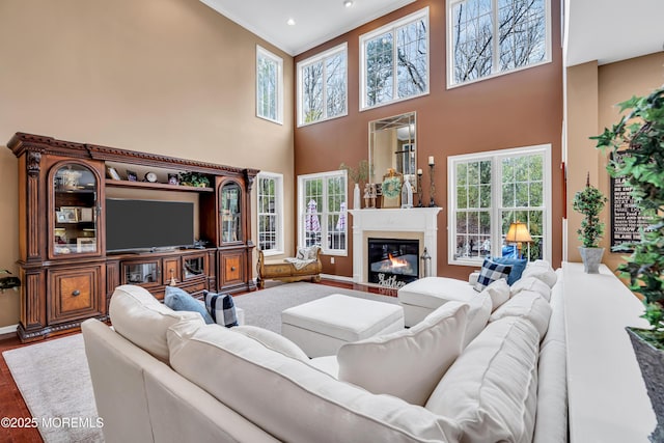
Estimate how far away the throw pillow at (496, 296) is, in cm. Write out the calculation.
Edges: (504, 279), (492, 310)
Actual span ~ 18.8 cm
Span in the image = sqrt((504 - 492)**2 + (310 - 279)**2) = 33 px
Focal length ~ 310 px
Distance from the camera = focal length * actual span / span in the image = 310 * 18.8 / 33 = 176.6 cm
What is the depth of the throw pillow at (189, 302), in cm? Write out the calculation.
Edges: (163, 300), (213, 320)
Actual span ~ 30.1 cm
Span in the image = sqrt((213 - 163)**2 + (320 - 300)**2) = 54 px
Distance from the camera = focal length * actual span / span in the image = 310 * 30.1 / 54 = 172.8 cm
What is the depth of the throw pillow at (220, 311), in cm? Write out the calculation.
Edges: (224, 293), (225, 326)
Actual span ~ 19.6 cm
Span in the image = sqrt((225 - 224)**2 + (326 - 293)**2) = 33 px
Distance from the camera = focal length * actual span / span in the image = 310 * 19.6 / 33 = 184.1 cm
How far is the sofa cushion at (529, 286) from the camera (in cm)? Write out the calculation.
Edges: (510, 286), (551, 292)
Actual span ~ 25.9 cm
Span in the image = sqrt((551 - 510)**2 + (292 - 286)**2) = 41 px
Distance from the camera = focal length * actual span / span in the image = 310 * 25.9 / 41 = 195.8 cm
